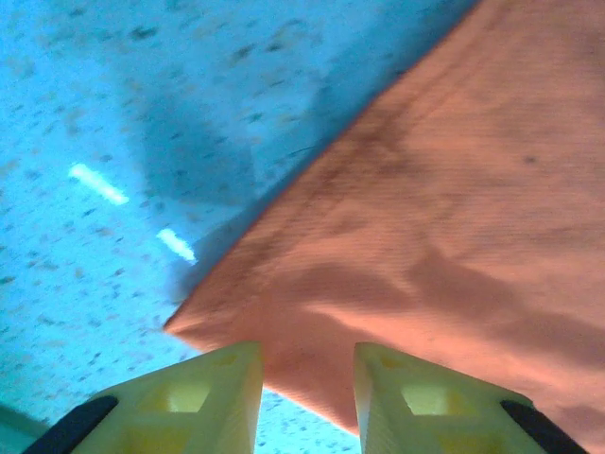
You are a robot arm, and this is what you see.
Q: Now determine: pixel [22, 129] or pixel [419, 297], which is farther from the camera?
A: pixel [419, 297]
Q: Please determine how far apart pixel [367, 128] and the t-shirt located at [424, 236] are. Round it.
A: 2 inches
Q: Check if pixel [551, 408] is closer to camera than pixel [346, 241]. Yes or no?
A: no
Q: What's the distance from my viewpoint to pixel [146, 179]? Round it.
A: 4 inches
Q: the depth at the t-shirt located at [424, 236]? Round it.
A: 5 inches
